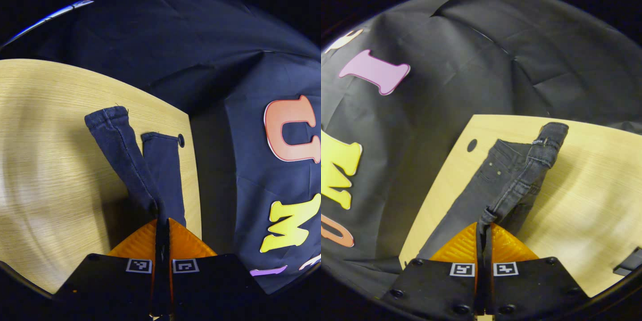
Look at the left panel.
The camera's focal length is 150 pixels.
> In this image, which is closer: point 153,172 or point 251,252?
point 153,172
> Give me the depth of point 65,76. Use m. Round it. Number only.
0.16
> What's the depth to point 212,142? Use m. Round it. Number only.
0.58
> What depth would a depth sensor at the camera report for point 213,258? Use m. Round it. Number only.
0.06
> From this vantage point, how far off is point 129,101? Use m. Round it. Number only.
0.31
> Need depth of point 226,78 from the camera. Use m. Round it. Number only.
0.49
